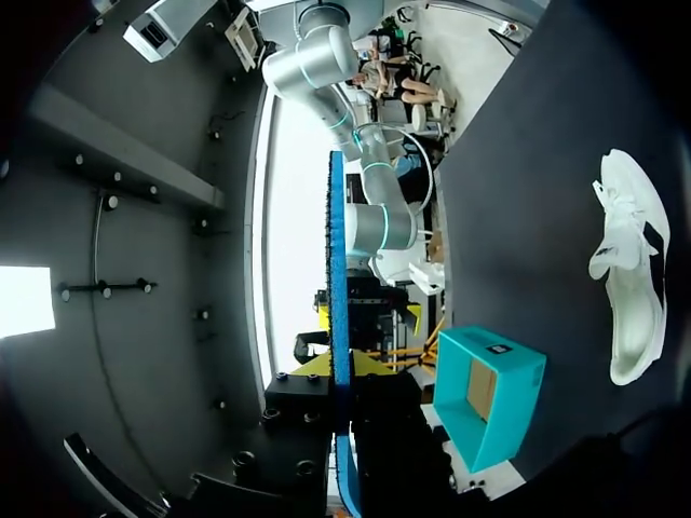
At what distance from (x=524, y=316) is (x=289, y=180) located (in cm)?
341.4

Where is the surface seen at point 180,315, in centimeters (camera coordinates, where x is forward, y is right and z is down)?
(226.1, -201.8, 63.4)

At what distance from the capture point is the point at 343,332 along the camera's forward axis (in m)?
0.082

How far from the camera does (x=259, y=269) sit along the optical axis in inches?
116.33

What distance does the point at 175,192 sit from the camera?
6.347 feet

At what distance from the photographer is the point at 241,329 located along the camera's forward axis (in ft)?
9.558

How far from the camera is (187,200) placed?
7.272 ft

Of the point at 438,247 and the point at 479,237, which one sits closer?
the point at 479,237

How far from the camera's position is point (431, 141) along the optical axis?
2288 millimetres

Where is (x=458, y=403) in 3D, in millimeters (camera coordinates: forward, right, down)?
(632, 412, 497)

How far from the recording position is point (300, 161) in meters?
3.258

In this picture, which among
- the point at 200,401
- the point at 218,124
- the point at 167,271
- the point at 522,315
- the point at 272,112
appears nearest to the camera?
the point at 522,315

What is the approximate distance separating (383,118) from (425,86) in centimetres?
93.6

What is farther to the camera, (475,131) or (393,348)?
(393,348)

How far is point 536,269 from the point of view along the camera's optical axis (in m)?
0.367

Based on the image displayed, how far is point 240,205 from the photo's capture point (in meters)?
2.969

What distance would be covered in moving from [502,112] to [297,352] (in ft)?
8.021

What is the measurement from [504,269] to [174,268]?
9.843 ft

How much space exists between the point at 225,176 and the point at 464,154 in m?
3.347

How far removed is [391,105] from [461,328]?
3275 mm

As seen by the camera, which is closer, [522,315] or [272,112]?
[522,315]

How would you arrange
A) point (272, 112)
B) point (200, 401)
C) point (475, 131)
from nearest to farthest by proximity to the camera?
point (475, 131) → point (200, 401) → point (272, 112)

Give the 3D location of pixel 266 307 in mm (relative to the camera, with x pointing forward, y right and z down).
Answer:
(3233, -1152, 633)
